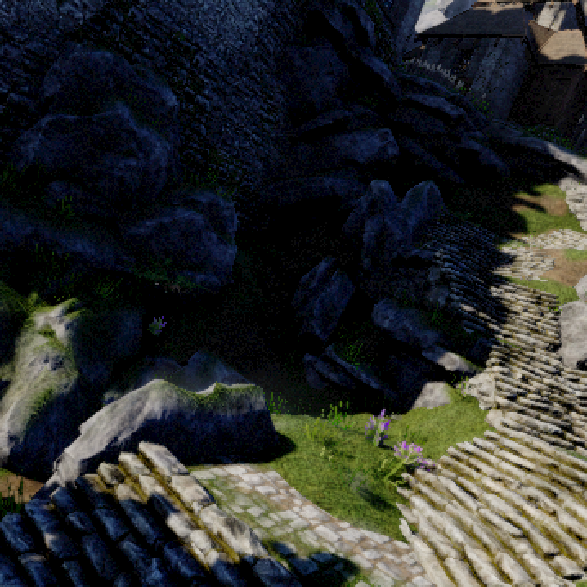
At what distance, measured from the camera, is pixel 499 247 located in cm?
2139

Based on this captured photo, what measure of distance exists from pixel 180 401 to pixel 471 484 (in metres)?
5.36

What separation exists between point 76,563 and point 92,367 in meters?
6.58

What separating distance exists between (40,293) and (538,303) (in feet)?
47.8

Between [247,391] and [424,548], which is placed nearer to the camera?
[424,548]

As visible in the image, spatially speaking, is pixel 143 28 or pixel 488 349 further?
pixel 143 28

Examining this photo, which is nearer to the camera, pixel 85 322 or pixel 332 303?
pixel 85 322

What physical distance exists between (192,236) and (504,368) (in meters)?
9.81

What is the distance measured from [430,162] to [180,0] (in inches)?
539

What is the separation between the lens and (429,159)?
26.9 m

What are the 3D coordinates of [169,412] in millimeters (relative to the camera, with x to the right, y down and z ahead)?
(-1919, 1845, 7757)

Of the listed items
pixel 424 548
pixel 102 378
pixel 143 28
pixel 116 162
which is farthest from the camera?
pixel 143 28

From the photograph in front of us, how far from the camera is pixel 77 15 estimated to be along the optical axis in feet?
56.3

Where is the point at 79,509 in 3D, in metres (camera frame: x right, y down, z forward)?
(-2.79, 2.81, 6.38)

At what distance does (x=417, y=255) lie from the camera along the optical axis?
18045mm

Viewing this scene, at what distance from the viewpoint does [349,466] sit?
956 centimetres

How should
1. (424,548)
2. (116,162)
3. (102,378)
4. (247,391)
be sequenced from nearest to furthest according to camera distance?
(424,548)
(247,391)
(102,378)
(116,162)

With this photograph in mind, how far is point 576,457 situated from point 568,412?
2.20m

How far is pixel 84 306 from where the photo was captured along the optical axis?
12360 millimetres

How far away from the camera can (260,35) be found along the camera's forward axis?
22.9 m

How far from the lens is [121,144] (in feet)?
51.1

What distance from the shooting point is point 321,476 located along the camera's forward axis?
8921 millimetres

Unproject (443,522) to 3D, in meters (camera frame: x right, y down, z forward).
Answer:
(2.41, 3.74, 8.46)
